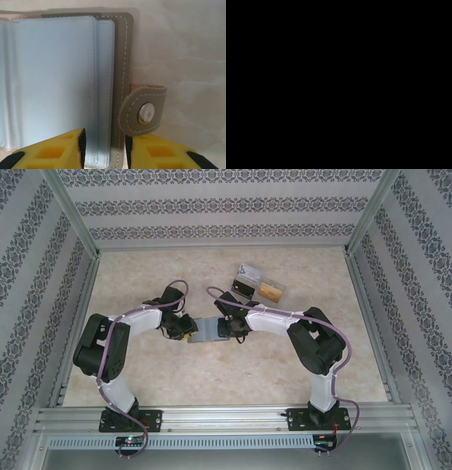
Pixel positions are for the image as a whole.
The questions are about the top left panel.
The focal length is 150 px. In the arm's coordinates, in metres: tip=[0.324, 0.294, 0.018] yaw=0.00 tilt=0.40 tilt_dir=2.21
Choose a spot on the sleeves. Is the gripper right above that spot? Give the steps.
Sleeves: pixel (52, 82)
Going straight down, the gripper lands at: (106, 136)
Gap right in the image ~ -0.034 m
Gap up in the image ~ 0.033 m
Image right, in the arm's axes = (cos(yaw), sin(yaw)) = (cos(0.00), sin(0.00)) = (1.000, 0.000)
Image up, in the arm's axes = (-sin(yaw), cos(yaw)) = (0.000, 1.000)
Move = gap right * image right + gap up * image up = -0.034 * (1.000, 0.000) + 0.033 * (0.000, 1.000) = (-0.034, 0.033) m
Target = tip + move = (0.324, 0.294) + (-0.034, 0.033) = (0.290, 0.327) m
Distance to move = sqrt((-0.034)**2 + 0.033**2) = 0.047 m
Lined up (within 0.02 m)? 0.047 >= 0.02, so no
